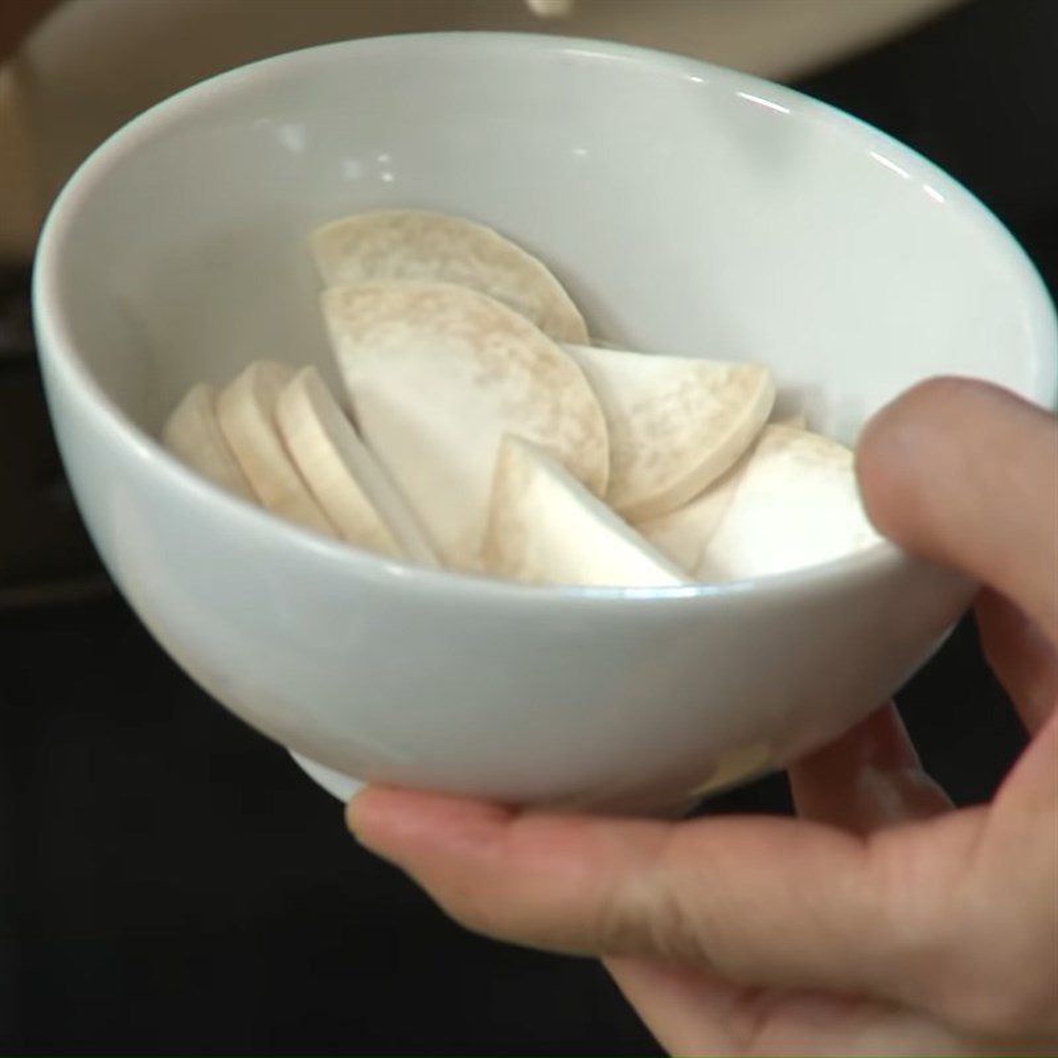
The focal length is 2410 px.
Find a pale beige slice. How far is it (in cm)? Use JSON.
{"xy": [456, 398], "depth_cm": 26.4}
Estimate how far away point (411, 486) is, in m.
0.263
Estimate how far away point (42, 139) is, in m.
0.255
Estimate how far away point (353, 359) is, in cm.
26.7
